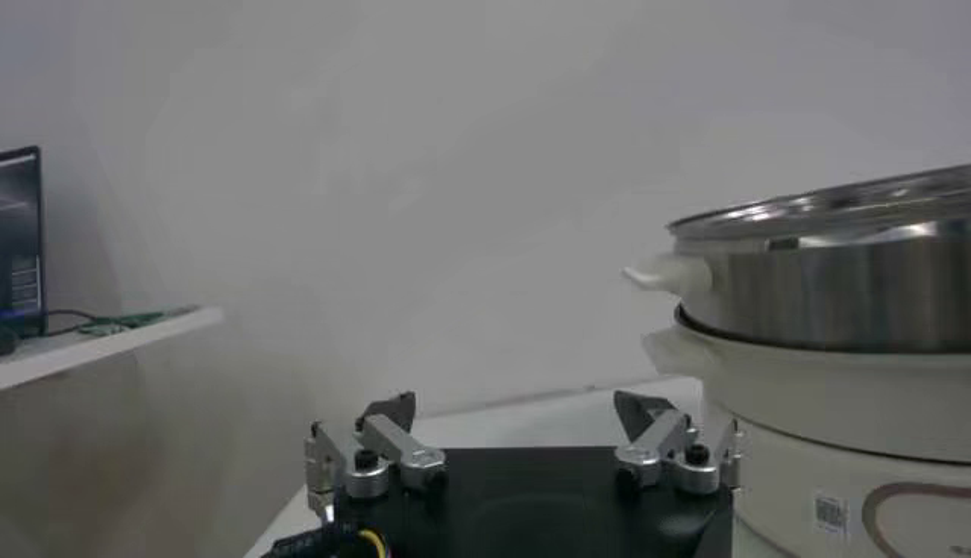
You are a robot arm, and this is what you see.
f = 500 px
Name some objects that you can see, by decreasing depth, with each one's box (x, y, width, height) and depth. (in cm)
1. black computer monitor: [0, 147, 47, 190]; 63.4 cm
2. white electric steamer pot: [624, 167, 347, 391]; 25.8 cm

